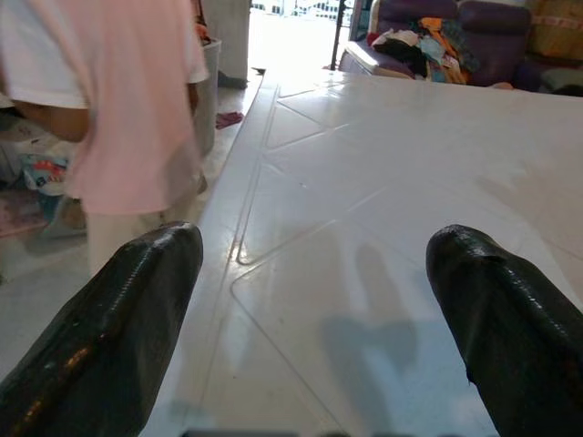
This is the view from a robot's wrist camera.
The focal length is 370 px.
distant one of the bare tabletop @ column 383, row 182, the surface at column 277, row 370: The bare tabletop @ column 383, row 182
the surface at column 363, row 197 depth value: 0.31 m
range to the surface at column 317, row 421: 0.15 m
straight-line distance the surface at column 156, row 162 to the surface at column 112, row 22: 0.24 m
